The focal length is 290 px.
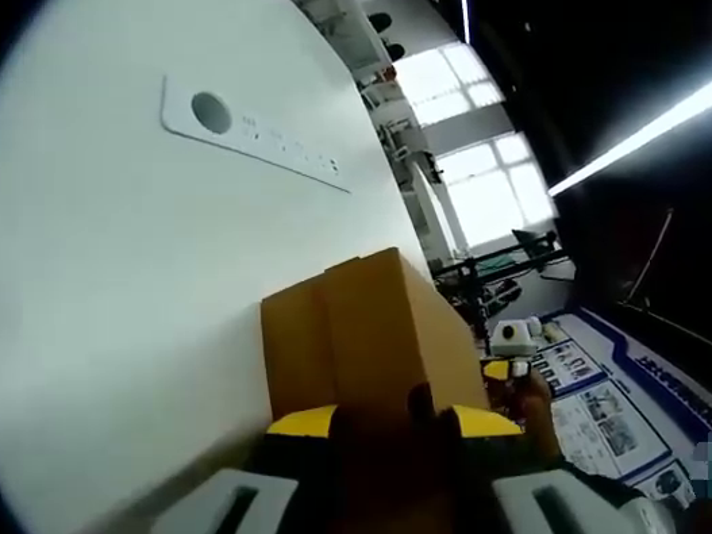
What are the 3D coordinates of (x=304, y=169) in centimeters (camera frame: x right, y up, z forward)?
(-6.4, 11.8, 32.8)

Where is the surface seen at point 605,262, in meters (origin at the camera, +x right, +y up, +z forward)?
(3.742, 0.132, 3.053)

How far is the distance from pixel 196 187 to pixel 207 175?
0.055 ft

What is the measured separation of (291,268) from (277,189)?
0.081 m

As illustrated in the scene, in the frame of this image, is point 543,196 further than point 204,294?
Yes

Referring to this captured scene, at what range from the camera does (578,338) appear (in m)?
3.071

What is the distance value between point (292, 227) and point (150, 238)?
153 mm

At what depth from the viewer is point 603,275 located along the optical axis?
3.204 metres

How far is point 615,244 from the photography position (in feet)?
8.844

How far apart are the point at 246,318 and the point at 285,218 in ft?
0.381

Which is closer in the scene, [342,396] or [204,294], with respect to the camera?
[342,396]

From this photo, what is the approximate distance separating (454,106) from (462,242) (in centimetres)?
272.6

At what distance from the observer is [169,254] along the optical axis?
13.8 cm

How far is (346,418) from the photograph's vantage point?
10.4 cm

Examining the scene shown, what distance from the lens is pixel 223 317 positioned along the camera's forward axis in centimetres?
16.1

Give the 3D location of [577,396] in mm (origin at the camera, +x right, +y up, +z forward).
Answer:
(2142, -1259, 1926)

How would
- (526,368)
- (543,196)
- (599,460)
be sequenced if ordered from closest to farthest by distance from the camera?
(526,368), (599,460), (543,196)

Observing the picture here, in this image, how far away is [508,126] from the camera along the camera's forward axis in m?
4.374

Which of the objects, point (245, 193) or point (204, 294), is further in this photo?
point (245, 193)

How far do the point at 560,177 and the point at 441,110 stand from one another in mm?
2576

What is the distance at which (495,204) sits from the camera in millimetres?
4668

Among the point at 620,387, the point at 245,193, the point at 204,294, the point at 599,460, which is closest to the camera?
the point at 204,294

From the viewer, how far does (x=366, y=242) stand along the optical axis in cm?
44.7
